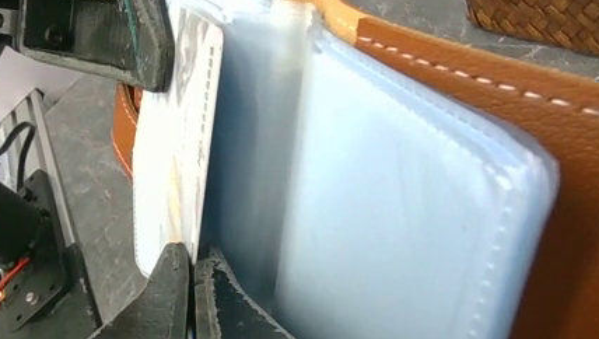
The distance between the lens and the surface at (x=10, y=285) is 19.9 in.
The distance between the lens and the surface at (x=142, y=80) is 6.3 in.
The distance between the lens and the surface at (x=512, y=280) is 3.9 in.
The distance between the lens and the surface at (x=540, y=98) is 4.2 in.
